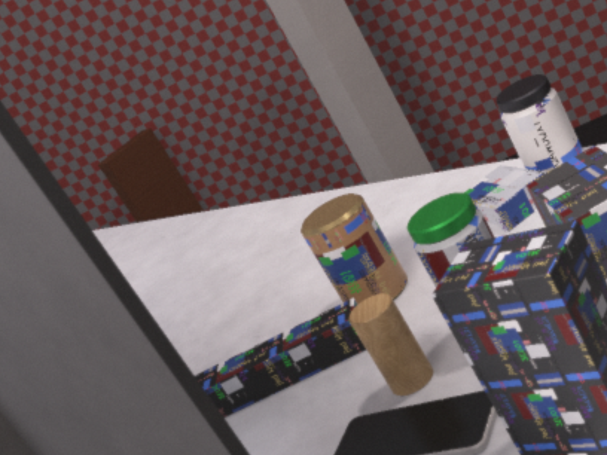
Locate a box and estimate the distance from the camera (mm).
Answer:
[505, 197], 1042 mm

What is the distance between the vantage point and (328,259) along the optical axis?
40.22 inches

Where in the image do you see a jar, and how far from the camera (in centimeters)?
(537, 124), 105.7 centimeters

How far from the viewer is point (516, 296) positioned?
0.622 metres

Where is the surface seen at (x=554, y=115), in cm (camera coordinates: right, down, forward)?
(26.8, -12.0, 105.9)

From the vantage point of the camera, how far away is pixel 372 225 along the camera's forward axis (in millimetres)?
1023

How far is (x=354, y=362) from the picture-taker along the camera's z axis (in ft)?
3.178

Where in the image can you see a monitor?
(11, 335)

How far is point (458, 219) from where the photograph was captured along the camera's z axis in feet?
2.702

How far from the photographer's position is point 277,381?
0.992m

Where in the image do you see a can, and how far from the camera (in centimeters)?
(353,250), 101.1 centimeters

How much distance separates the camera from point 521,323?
0.633 meters

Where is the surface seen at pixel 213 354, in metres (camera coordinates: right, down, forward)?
(-0.104, 0.148, 1.162)

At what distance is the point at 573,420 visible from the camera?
25.93 inches
